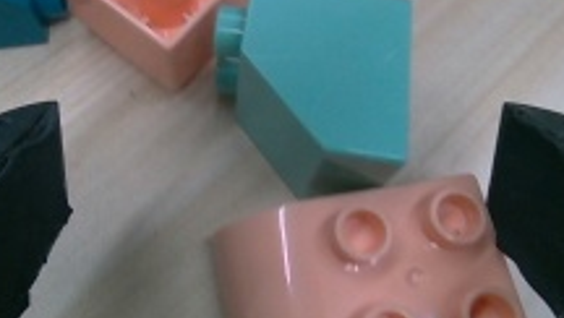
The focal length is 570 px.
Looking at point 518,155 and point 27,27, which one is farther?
point 27,27

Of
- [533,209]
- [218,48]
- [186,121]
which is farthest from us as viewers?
[186,121]

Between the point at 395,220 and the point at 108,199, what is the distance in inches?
2.30

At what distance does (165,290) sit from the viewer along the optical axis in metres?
0.113

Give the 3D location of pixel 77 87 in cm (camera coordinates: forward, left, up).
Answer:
(12.5, 4.7, 1.6)

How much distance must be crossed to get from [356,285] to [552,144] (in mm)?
37

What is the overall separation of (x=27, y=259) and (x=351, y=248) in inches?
1.95

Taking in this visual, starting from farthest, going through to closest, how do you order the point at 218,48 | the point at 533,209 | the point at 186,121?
1. the point at 186,121
2. the point at 218,48
3. the point at 533,209

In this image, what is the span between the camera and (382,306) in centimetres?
9.4

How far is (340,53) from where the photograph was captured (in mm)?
98

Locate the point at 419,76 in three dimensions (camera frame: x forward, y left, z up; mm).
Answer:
(134, -31, 19)

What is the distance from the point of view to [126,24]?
10.8cm

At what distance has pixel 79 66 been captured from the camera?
0.415ft

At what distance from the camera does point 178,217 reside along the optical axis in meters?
0.118

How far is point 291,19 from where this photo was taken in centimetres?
9.9

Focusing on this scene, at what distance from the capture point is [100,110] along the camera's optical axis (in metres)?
0.124

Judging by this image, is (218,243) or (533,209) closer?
(533,209)

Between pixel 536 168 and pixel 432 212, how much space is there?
0.065ft

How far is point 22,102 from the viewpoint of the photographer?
0.401ft

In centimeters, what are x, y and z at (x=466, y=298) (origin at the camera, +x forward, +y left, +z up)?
(9.5, -2.9, -2.2)

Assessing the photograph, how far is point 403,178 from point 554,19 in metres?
0.058

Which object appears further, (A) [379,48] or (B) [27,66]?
(B) [27,66]
